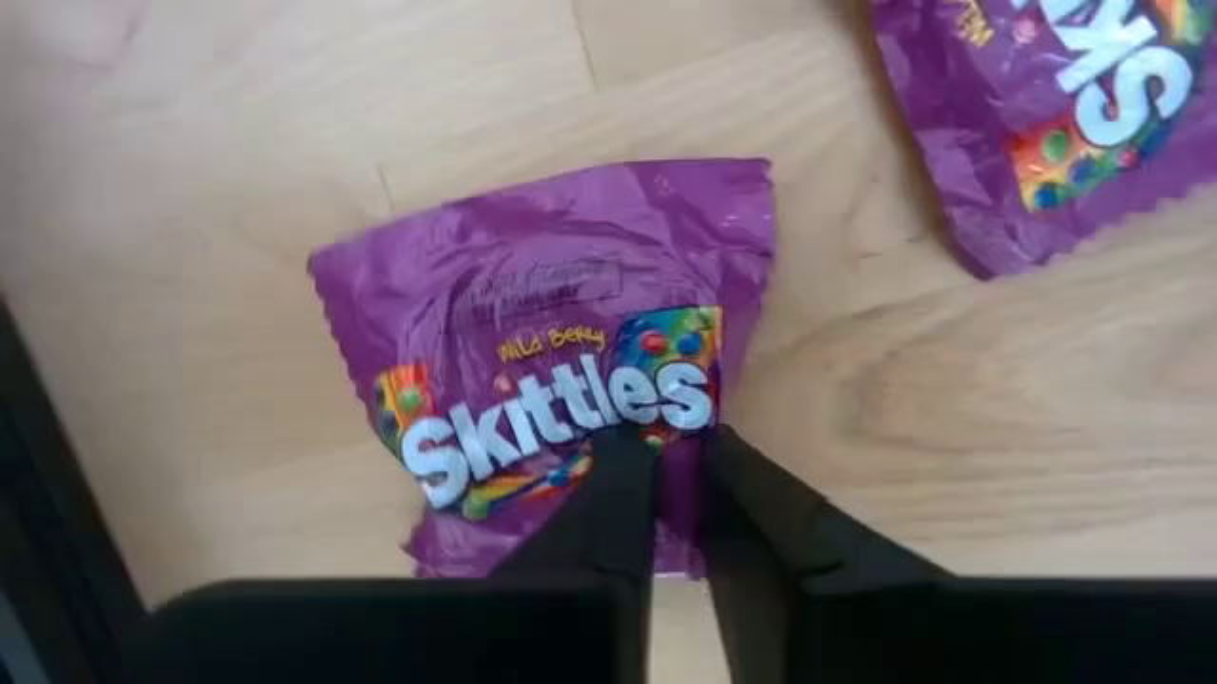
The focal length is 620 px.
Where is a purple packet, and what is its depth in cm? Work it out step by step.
Location: (542, 310)
Edge pixels: (349, 370), (739, 367)
Size in the image = √((739 - 349)² + (370 - 367)²) = 390 px
Actual size ≈ 6.4 cm
Distance = focal length · actual size / size in the image = 620 · 6.4 / 390 = 10.2 cm
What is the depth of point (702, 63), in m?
0.092
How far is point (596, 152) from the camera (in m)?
0.097
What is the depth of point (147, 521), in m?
0.123
